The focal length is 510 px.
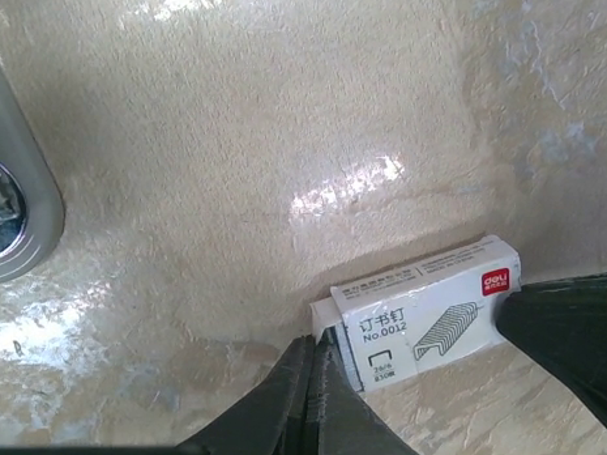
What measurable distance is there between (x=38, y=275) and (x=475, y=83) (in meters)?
0.132

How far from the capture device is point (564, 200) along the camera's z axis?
162 millimetres

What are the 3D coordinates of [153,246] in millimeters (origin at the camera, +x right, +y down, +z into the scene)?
(-41, 5, 143)

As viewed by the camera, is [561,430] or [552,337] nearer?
[552,337]

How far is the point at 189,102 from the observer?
0.134 metres

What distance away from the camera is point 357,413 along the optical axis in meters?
0.086

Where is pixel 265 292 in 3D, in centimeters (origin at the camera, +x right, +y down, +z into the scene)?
(-1.1, 1.9, 15.3)

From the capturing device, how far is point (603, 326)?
0.119 m

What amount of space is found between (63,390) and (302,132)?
10.2cm

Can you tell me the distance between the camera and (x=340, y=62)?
0.137 meters

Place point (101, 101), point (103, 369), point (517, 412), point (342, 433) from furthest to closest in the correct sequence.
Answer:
1. point (517, 412)
2. point (103, 369)
3. point (101, 101)
4. point (342, 433)

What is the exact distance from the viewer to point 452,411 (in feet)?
0.589

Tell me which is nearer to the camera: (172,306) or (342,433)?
(342,433)

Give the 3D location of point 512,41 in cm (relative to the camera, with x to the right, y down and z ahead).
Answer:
(5.9, -5.3, 14.4)

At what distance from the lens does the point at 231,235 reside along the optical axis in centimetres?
14.6

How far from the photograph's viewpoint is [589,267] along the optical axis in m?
0.172

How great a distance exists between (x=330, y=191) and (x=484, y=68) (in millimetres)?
56

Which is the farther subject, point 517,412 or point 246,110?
point 517,412

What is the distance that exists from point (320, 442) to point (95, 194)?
9.4 cm

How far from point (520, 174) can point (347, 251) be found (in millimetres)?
59

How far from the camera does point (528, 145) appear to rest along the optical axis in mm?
154

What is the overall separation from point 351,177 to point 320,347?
4.9 cm

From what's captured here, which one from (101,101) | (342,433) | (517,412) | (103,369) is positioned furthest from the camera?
(517,412)
